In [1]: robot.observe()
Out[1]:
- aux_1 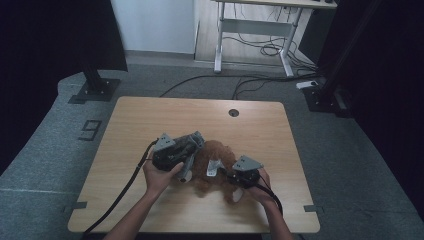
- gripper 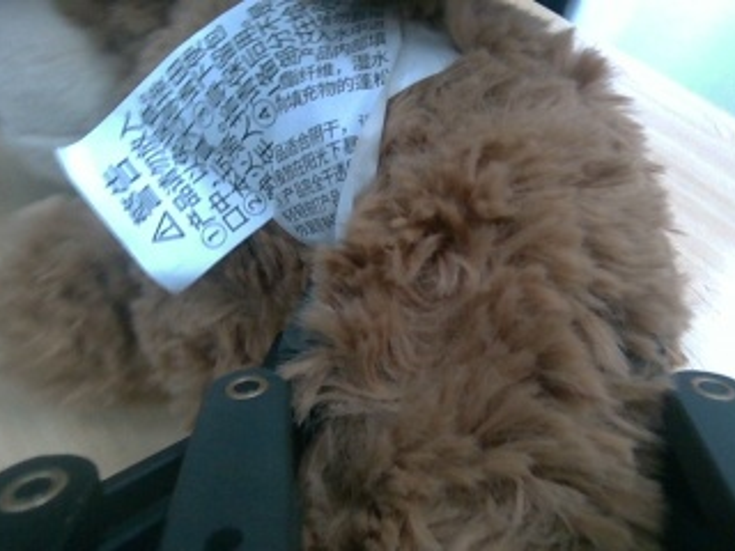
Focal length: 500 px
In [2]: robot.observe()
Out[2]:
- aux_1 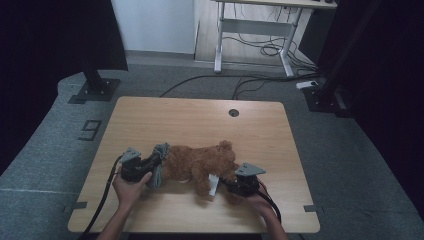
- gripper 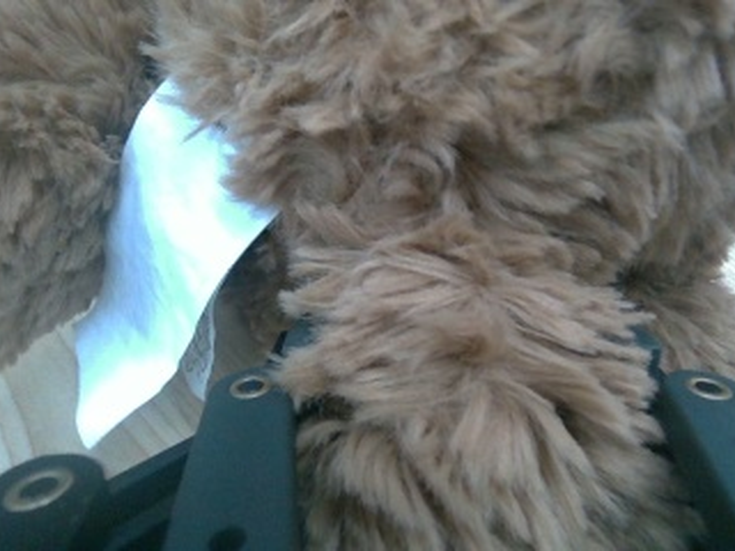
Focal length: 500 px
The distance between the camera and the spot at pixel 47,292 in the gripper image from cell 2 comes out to one hundred fourteen millimetres.
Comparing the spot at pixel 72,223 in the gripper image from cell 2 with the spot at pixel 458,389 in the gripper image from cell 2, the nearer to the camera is the spot at pixel 458,389 in the gripper image from cell 2.
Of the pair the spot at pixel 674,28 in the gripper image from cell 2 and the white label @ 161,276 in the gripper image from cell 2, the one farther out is the white label @ 161,276 in the gripper image from cell 2.
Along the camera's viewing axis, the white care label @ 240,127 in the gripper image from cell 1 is ninety-seven millimetres out.
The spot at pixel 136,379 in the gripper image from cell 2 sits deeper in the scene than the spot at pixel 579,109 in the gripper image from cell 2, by forty-five millimetres.
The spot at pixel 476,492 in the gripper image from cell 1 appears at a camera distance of sixty-two millimetres.
